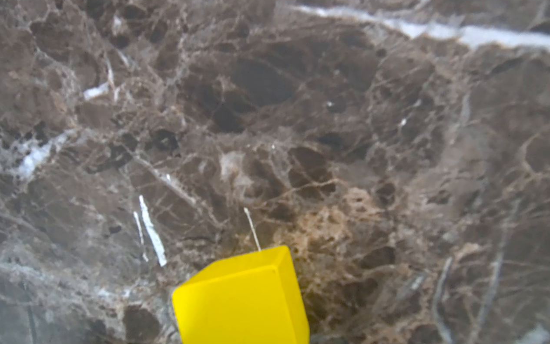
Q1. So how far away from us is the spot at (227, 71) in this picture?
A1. I'd say 0.108 m.

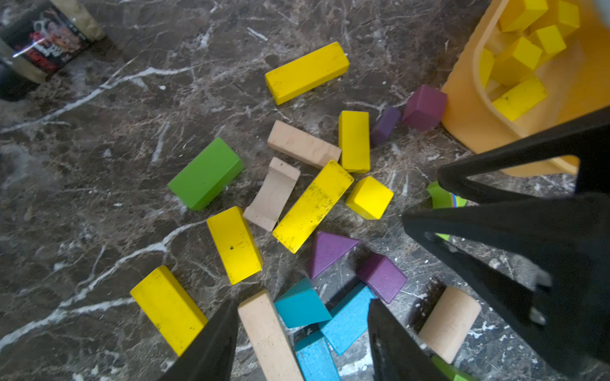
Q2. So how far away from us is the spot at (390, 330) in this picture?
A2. I'd say 0.075 m.

